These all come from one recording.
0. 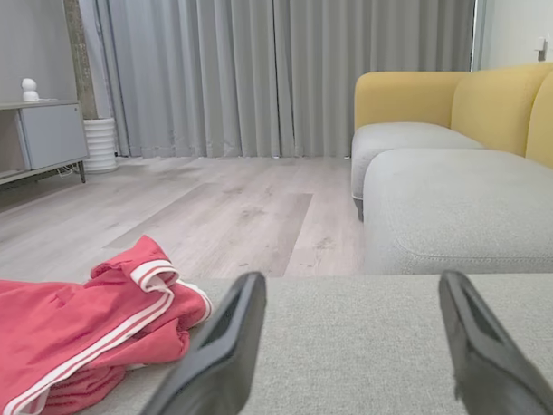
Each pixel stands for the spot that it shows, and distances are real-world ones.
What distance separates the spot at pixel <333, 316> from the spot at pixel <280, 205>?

approx. 1.92 m

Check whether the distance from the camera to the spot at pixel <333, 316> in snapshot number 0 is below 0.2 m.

nope

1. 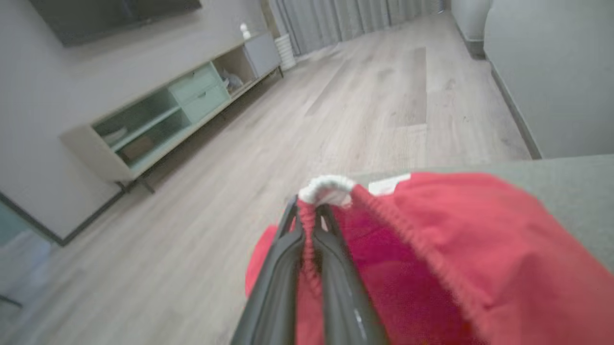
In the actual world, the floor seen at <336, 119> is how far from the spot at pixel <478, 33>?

approx. 0.88 m

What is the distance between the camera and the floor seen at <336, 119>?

approx. 1.35 m

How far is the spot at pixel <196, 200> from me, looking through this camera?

approx. 1.19 m

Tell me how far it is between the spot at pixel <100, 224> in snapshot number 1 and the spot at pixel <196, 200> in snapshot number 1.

approx. 0.75 m

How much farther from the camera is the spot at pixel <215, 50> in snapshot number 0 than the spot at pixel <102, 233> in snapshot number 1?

2.49 m

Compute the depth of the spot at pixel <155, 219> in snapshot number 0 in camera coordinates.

approx. 2.14 m

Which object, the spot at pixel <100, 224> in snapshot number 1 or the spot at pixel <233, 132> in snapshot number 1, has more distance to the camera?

the spot at pixel <233, 132> in snapshot number 1

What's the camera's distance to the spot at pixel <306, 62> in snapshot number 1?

approx. 2.90 m

